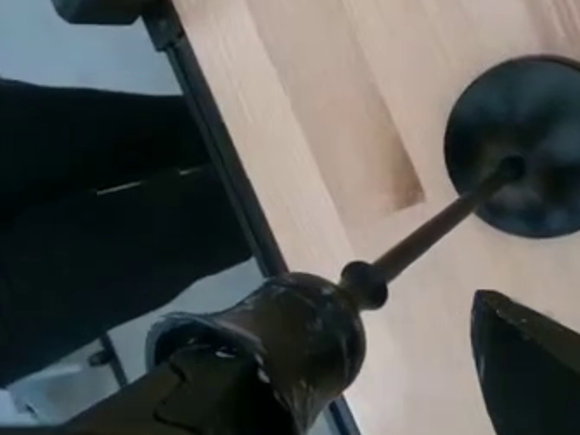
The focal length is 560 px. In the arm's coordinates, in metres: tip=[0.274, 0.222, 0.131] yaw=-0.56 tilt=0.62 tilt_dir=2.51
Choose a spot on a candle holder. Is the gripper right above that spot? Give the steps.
Candle holder: pixel (537, 148)
Spot straight below the gripper: (544, 182)
Offset right in the picture ≈ -0.005 m
Offset up in the picture ≈ 0.011 m
Picture right, in the arm's axes = (cos(yaw), sin(yaw)) = (cos(-0.56), sin(-0.56)) = (0.847, -0.531)
Picture up, in the arm's axes = (-sin(yaw), cos(yaw)) = (0.531, 0.847)
Move = offset right × picture right + offset up × picture up = -0.005 × (0.847, -0.531) + 0.011 × (0.531, 0.847) = (0.002, 0.012) m
New position = tip + move = (0.274, 0.222) + (0.002, 0.012) = (0.276, 0.234) m
Distance to move = √(0.002² + 0.012²) = 0.012 m
Lined up (within 0.02 m)? 0.012 < 0.02, so yes
